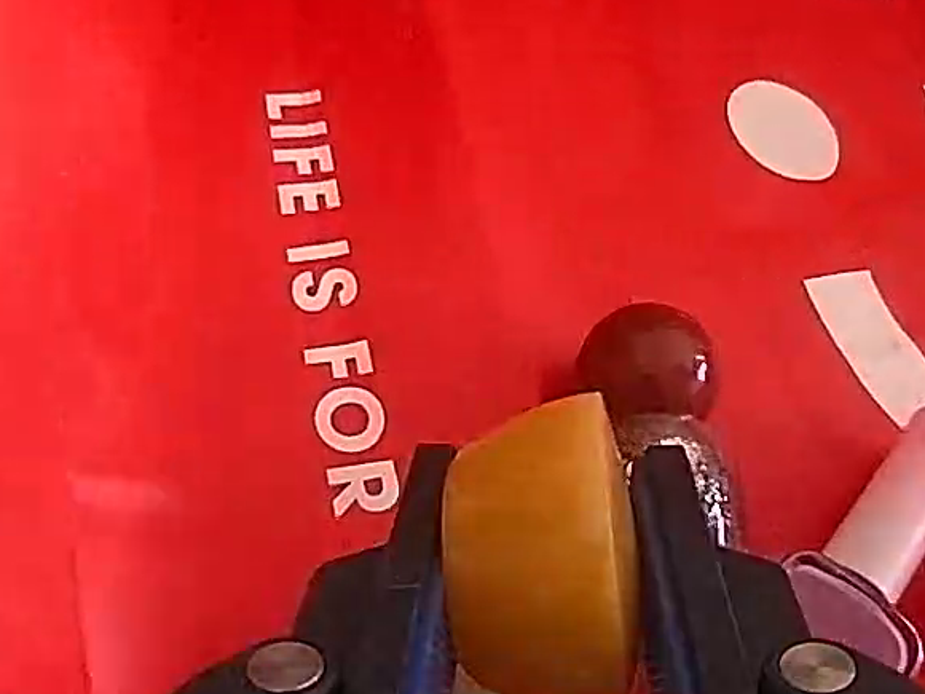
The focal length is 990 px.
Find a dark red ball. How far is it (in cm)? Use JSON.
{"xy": [653, 364], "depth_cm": 17.0}
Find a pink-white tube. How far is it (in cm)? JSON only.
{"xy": [892, 522], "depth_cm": 16.6}
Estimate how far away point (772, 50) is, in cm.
26.0
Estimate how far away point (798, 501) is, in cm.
18.6
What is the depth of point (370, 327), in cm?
18.9
